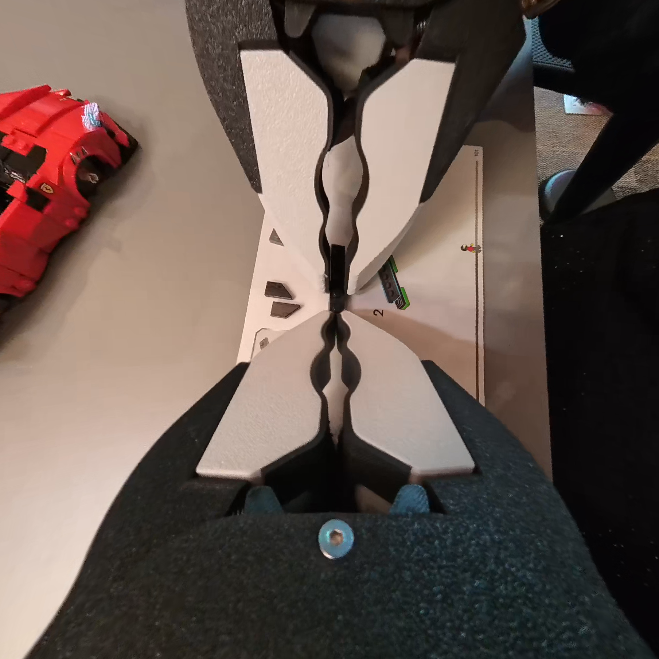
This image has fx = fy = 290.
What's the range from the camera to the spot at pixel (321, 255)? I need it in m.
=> 0.130
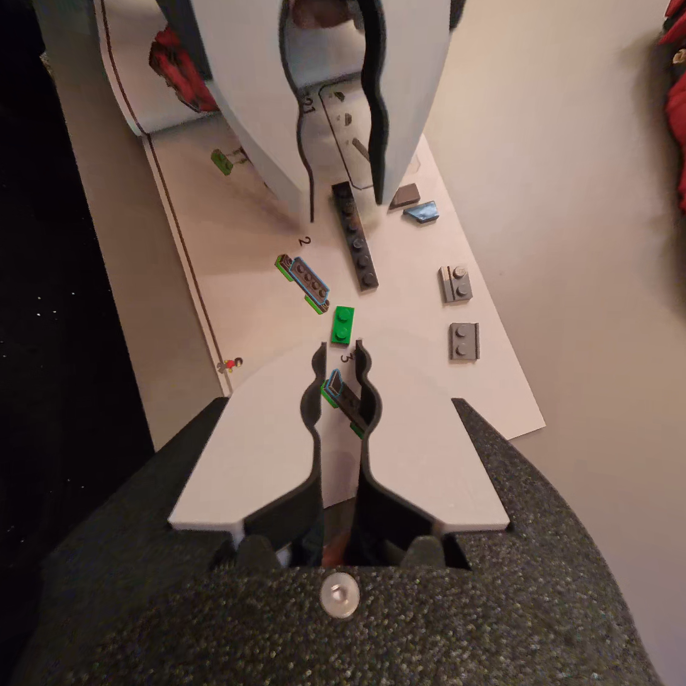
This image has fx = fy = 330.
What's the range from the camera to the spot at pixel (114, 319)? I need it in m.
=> 0.168
